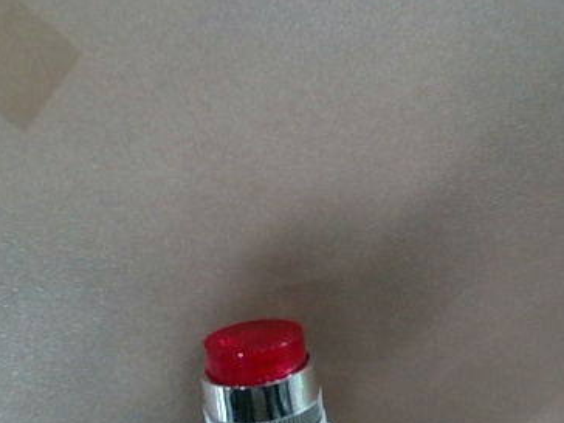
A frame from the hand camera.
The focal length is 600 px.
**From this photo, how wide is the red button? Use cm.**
The red button measures 2.2 cm across.

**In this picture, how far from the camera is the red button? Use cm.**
The distance between the lens and the red button is 12.8 cm.

